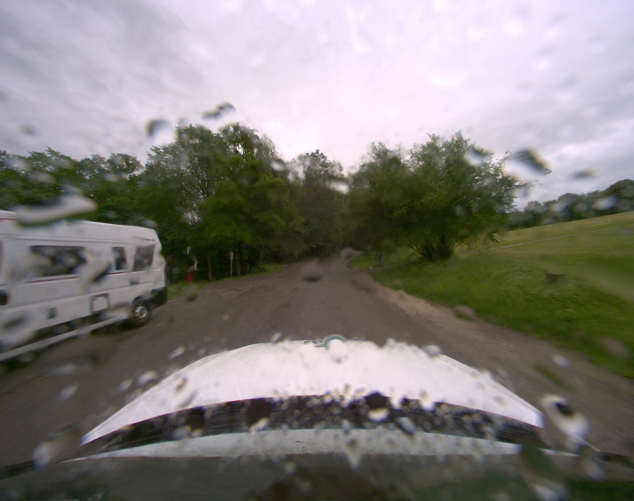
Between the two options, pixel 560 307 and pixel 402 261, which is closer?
pixel 560 307

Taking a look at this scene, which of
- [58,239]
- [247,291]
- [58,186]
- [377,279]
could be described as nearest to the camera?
[58,239]

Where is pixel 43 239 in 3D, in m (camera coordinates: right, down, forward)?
(-4.43, -0.17, 3.94)

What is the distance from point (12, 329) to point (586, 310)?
9274 mm

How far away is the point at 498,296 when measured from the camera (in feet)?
20.7

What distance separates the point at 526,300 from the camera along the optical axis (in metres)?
5.68

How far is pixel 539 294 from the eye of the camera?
5188 millimetres

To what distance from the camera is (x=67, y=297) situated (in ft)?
13.8

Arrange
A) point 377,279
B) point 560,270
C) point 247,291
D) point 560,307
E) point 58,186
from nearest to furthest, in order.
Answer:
point 560,307 < point 560,270 < point 247,291 < point 377,279 < point 58,186

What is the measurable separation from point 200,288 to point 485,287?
42.4 ft

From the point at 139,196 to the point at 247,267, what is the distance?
1088 cm

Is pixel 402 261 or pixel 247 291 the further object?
pixel 402 261

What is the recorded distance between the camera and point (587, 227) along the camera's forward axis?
20.5m

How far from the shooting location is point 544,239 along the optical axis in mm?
16822

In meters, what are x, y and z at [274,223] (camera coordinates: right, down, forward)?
(-3.51, -2.22, 19.84)

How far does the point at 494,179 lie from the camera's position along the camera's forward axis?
1080 cm

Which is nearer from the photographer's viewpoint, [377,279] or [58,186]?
[377,279]

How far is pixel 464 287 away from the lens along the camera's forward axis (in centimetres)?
765

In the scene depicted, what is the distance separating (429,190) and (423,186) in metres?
0.33

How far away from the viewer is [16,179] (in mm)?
21314

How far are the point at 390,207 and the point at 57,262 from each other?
11823 millimetres

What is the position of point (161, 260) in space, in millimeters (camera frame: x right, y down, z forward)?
(-4248, 259, 6630)

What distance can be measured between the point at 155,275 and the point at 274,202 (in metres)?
14.9
